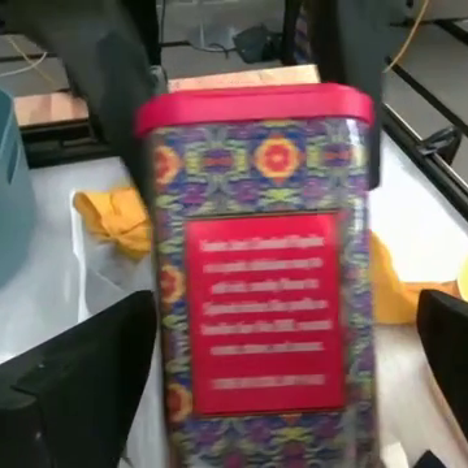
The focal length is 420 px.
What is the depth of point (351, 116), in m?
0.080
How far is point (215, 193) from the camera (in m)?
0.080
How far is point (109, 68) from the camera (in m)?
0.099
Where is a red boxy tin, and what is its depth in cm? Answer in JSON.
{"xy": [258, 148], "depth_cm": 8.0}
